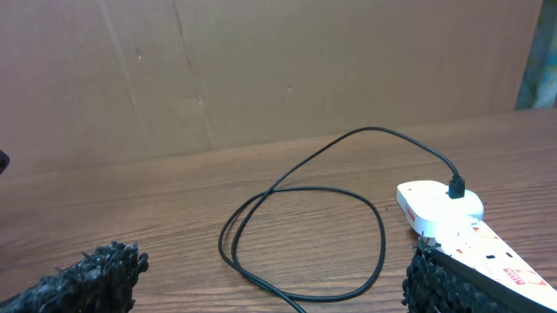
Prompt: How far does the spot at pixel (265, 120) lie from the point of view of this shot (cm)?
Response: 62.1 centimetres

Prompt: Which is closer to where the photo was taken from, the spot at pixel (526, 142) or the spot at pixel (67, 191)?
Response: the spot at pixel (526, 142)

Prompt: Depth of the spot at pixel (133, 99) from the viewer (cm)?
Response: 60.8 centimetres

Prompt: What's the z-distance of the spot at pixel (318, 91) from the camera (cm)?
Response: 59.2 centimetres

